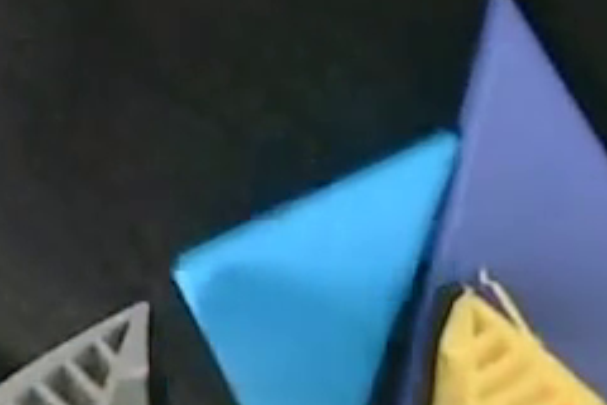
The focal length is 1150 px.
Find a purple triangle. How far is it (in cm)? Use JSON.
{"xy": [539, 211], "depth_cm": 12.0}
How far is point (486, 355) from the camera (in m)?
0.110
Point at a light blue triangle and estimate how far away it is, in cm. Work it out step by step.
Location: (292, 294)
Edges: (179, 264), (389, 338)
Apparent size = √((389 − 179)² + (338 − 264)²) = 223 px
True size ≈ 2.4 cm
Distance from the camera = focal length × true size ÷ apparent size = 1150 × 2.4 ÷ 223 = 12.4 cm
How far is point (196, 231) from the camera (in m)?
0.131
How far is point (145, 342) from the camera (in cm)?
11.5
